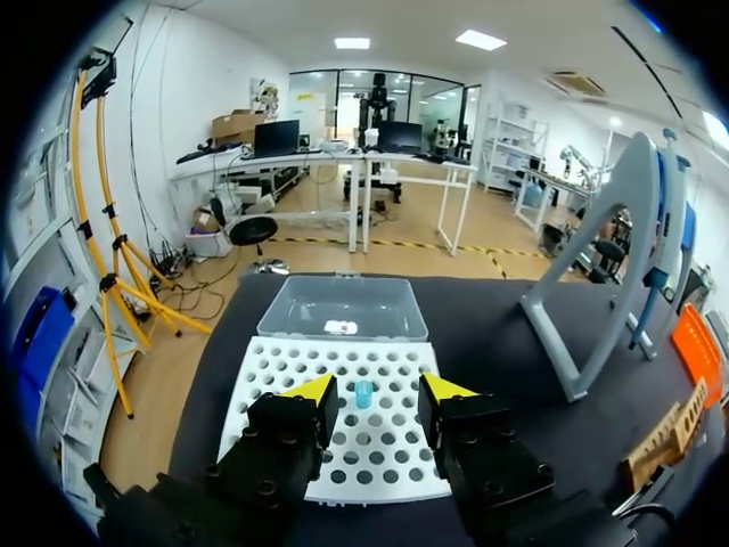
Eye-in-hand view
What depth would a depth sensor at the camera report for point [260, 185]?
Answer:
Point [260, 185] sits 243 cm from the camera.
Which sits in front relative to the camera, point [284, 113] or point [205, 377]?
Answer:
Checking point [284, 113] against point [205, 377], the one with less depth is point [205, 377].
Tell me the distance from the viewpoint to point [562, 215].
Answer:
The depth of point [562, 215] is 347 cm.
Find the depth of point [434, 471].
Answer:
The distance from the camera to point [434, 471] comes out to 10 cm.
